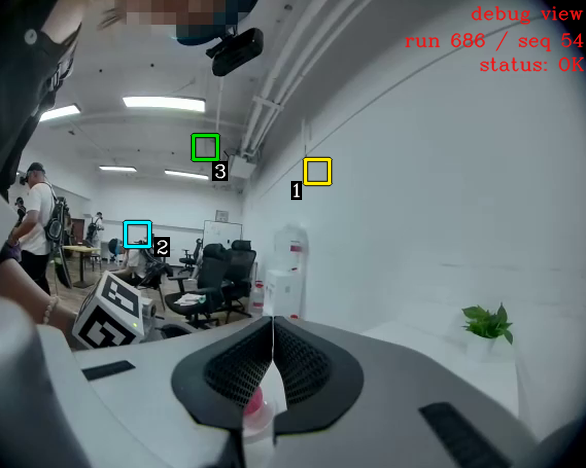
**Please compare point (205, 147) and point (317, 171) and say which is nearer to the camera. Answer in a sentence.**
Between point (205, 147) and point (317, 171), the one more in the foreground is point (317, 171).

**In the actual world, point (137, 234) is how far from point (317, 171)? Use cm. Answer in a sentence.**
The real-world distance between point (137, 234) and point (317, 171) is approximately 535 cm.

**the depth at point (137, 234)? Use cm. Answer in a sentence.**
Seen from the camera, point (137, 234) lies at a depth of 342 cm.

